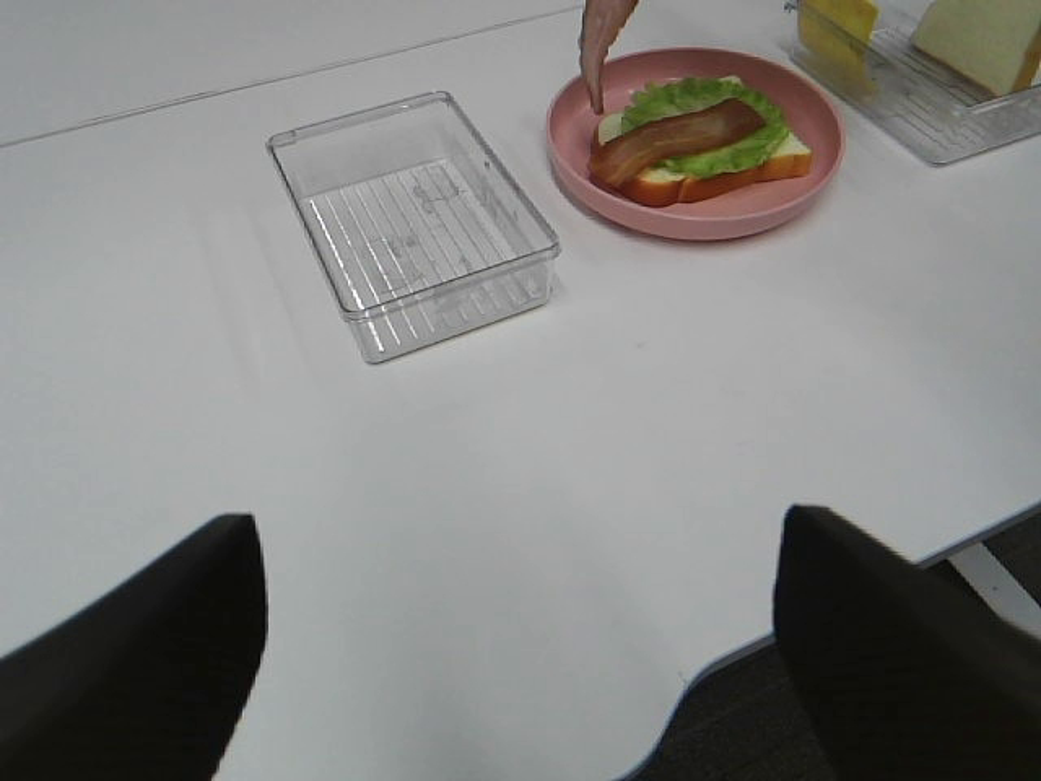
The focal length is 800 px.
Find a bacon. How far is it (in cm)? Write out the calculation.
Location: (700, 130)
Opposite edges: (590, 171), (752, 108)
Span in the image = sqrt((752 - 590)^2 + (171 - 108)^2) = 174 px
True span: about 12.3 cm
Distance from the camera = focal length * true span / span in the image = 800 * 12.3 / 174 = 56.6 cm
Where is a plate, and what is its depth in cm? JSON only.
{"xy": [750, 210], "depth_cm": 54.7}
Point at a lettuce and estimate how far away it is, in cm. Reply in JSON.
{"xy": [659, 101], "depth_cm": 60.0}
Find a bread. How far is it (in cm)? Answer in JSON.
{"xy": [988, 39], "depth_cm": 61.8}
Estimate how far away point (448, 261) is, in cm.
53.2
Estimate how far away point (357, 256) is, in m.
0.54
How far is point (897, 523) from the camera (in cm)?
39.8
